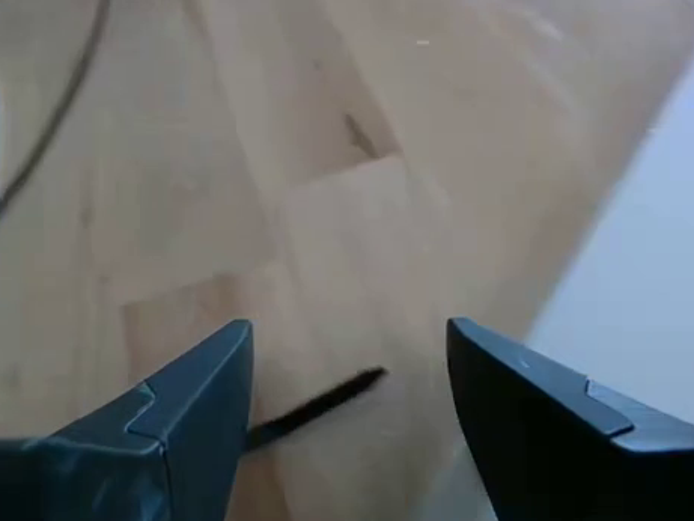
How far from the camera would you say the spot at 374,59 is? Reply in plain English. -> Its depth is about 16.1cm.
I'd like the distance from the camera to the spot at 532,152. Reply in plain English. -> Roughly 14.3cm.
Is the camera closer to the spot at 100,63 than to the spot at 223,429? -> No.
